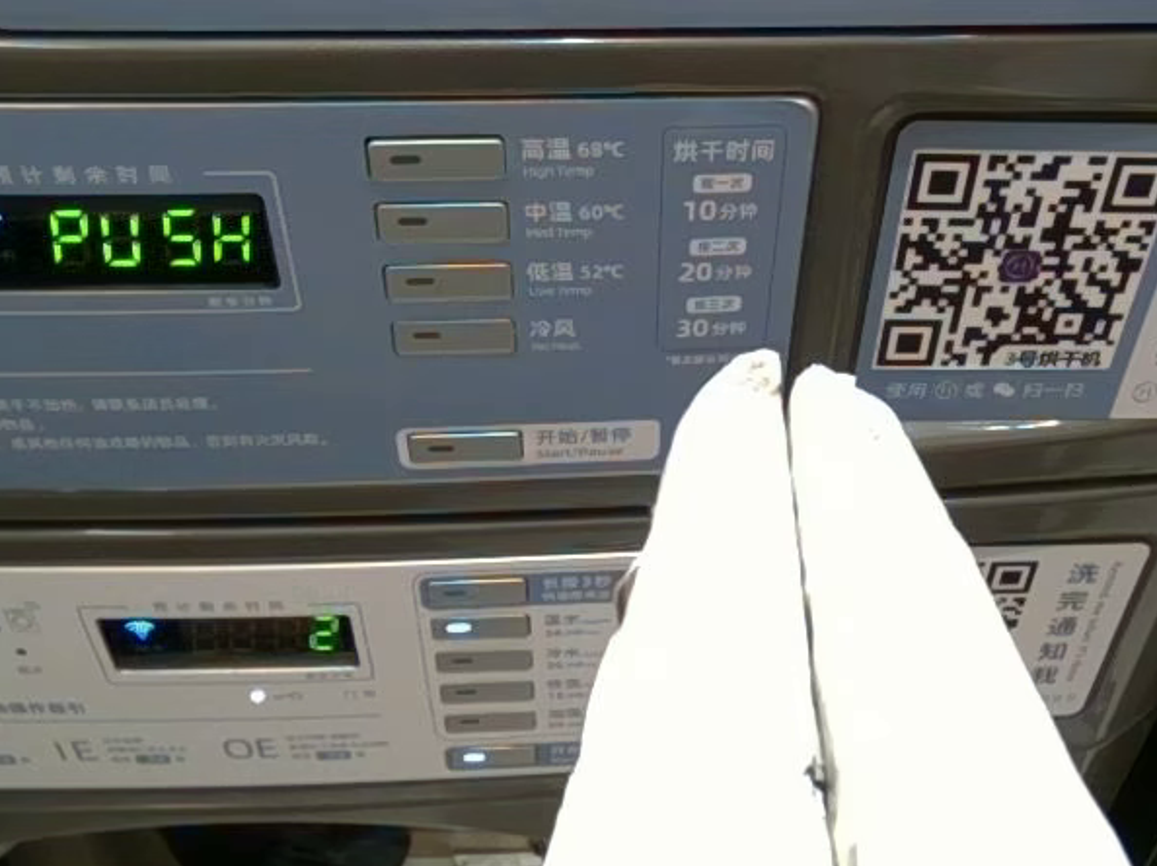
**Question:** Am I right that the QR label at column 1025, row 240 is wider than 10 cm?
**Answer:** No

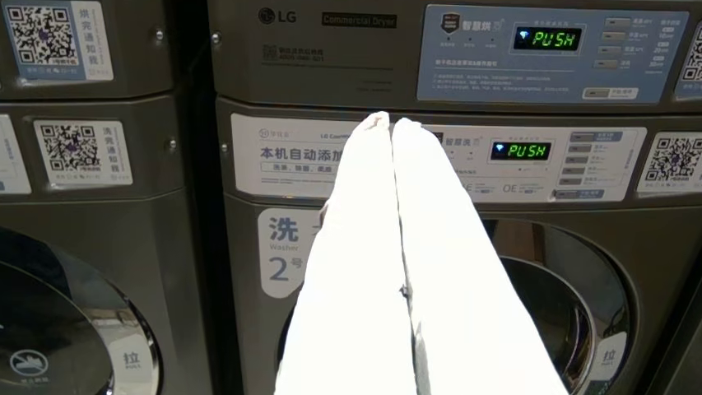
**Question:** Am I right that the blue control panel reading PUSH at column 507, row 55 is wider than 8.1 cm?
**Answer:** Yes

